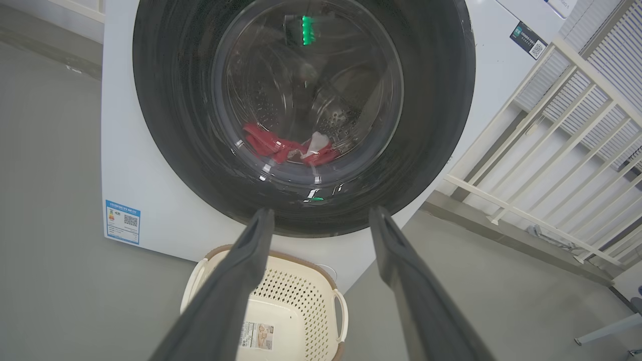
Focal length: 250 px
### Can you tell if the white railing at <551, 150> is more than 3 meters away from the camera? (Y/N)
N

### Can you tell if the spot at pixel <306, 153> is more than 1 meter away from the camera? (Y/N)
N

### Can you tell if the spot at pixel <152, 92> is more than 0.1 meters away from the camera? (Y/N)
Y

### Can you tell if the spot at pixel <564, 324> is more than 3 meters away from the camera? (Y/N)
N

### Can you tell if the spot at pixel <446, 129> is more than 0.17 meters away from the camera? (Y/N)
Y

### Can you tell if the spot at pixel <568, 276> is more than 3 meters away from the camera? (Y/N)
N

